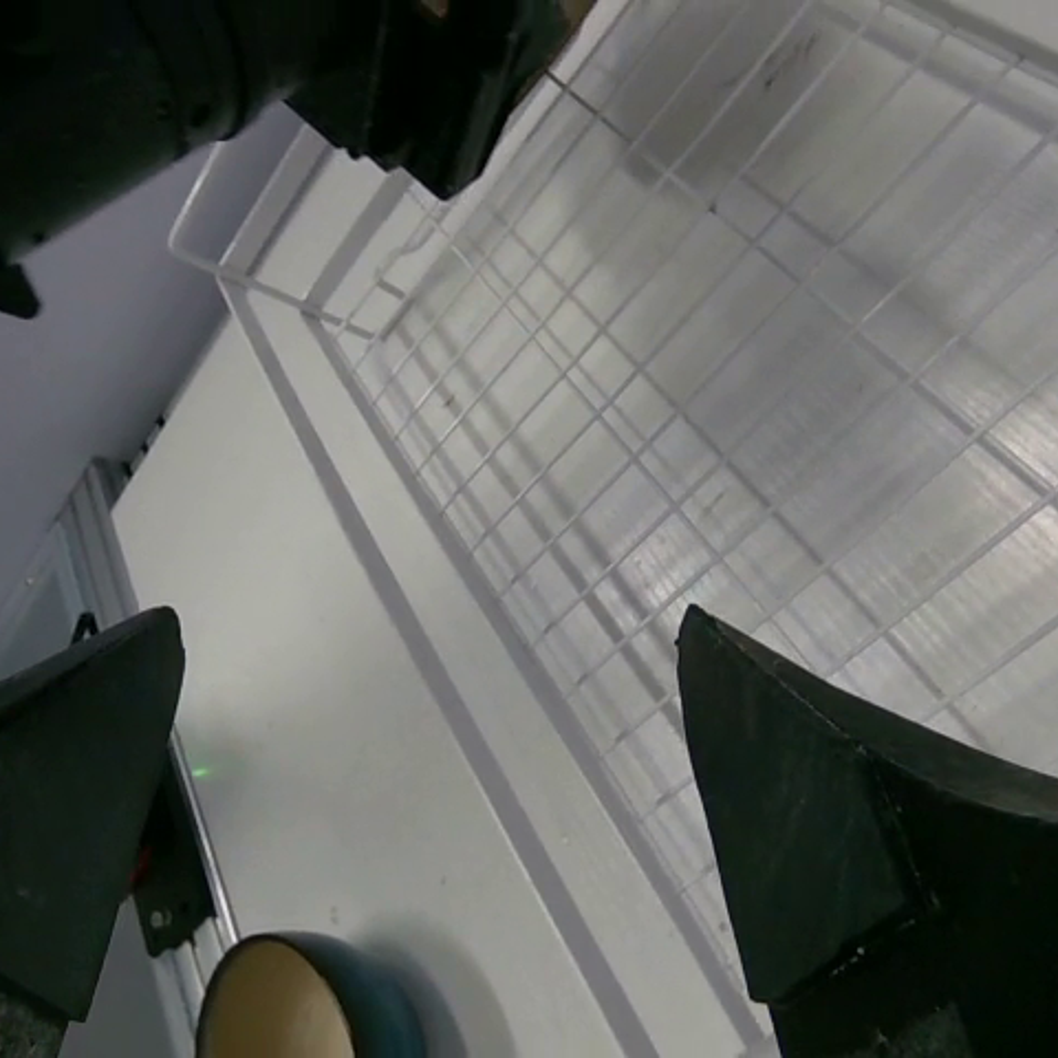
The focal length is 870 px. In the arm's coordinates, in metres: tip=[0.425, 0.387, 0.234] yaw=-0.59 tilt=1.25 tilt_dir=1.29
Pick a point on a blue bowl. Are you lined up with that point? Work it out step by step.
Blue bowl: at (289, 992)
Going straight down, the gripper lands at: (856, 691)
Error right in the picture ~ -0.276 m
Error up in the picture ~ -0.138 m
Picture right, in the arm's axes = (cos(yaw), sin(yaw)) = (cos(-0.59), sin(-0.59)) = (0.831, -0.556)
Picture up, in the arm's axes = (-sin(yaw), cos(yaw)) = (0.556, 0.831)
Move = error right * picture right + error up * picture up = -0.276 * (0.831, -0.556) + (-0.138) * (0.556, 0.831) = (-0.306, 0.039) m
Goal = tip + move = (0.425, 0.387) + (-0.306, 0.039) = (0.119, 0.426) m
Length of the move = sqrt((-0.306)**2 + 0.039**2) = 0.308 m
Lined up (within 0.02 m)? 0.308 >= 0.02, so no
